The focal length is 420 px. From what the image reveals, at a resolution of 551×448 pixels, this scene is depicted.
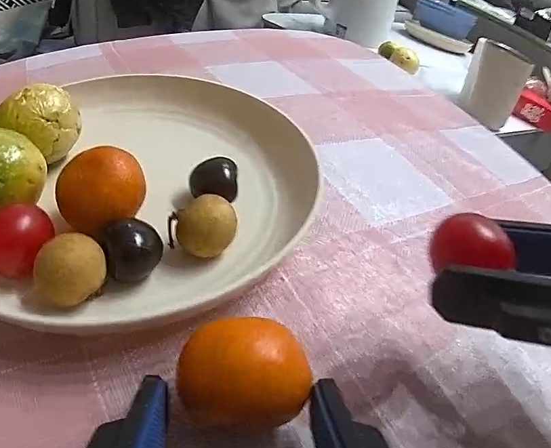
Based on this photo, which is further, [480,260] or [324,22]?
[324,22]

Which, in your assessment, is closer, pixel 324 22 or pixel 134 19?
pixel 324 22

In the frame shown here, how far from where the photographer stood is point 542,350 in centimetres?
17.3

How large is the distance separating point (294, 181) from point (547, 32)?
1.260 metres

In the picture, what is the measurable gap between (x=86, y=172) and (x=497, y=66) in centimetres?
61.3

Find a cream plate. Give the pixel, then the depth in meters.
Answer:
(290, 139), 0.227 meters

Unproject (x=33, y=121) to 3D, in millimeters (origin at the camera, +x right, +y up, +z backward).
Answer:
(-118, 55, -180)

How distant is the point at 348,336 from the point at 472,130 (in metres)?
0.279

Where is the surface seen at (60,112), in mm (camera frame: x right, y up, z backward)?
(-108, 60, -190)

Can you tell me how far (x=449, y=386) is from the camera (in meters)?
0.151

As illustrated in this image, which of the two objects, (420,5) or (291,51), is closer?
(291,51)

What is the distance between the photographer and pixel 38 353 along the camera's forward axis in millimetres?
133

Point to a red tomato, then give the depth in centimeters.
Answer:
(17, 239), 13.7 centimeters

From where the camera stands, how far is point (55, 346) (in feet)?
0.447

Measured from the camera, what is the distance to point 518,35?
991 millimetres

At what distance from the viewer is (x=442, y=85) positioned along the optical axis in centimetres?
72.7

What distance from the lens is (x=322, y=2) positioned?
2.527 feet

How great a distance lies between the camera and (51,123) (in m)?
0.186

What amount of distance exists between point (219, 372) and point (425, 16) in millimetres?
1141
